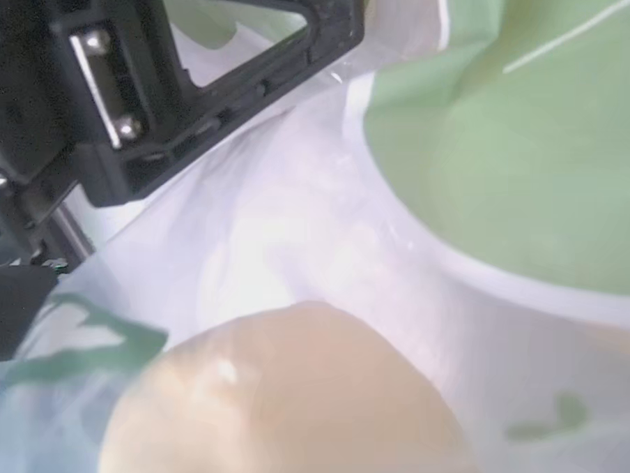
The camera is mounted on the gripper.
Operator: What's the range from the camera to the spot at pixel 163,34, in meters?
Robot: Approximately 0.123 meters.
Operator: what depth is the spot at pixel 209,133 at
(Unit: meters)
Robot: The spot at pixel 209,133 sits about 0.133 meters away.
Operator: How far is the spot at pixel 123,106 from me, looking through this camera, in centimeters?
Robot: 11.8 centimeters, roughly.
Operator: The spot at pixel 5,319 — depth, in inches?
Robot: I'd say 10.9 inches.
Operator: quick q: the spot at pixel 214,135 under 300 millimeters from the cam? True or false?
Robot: True
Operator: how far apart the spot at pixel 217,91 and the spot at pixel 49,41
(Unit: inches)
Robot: They're about 1.8 inches apart.
